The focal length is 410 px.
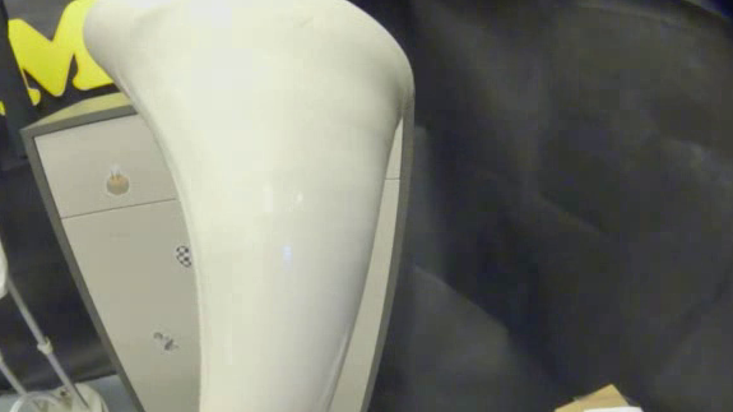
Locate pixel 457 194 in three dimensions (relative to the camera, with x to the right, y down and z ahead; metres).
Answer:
(0.190, -0.035, 0.850)

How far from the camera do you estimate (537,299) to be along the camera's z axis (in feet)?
2.30

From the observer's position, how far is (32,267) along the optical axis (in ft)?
2.52

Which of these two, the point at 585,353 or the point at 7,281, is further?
the point at 585,353

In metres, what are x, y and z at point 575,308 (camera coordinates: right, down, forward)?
(0.376, 0.164, 0.628)

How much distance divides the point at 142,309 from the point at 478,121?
702 millimetres

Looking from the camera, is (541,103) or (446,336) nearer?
(541,103)

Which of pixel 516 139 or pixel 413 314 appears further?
pixel 413 314

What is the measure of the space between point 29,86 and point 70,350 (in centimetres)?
87.6

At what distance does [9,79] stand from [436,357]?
113.1 centimetres

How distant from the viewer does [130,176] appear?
0.46 meters

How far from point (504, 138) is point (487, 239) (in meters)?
0.23

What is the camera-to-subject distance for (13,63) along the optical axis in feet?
1.43

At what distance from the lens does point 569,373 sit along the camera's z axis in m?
0.64

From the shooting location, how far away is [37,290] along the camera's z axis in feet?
2.59

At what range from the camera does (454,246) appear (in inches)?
34.86

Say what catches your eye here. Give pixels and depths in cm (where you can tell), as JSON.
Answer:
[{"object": "grey drawer cabinet", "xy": [111, 241], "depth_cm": 48.7}, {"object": "cream-white garment steamer", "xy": [264, 227]}]

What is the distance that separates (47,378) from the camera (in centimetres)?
80.2
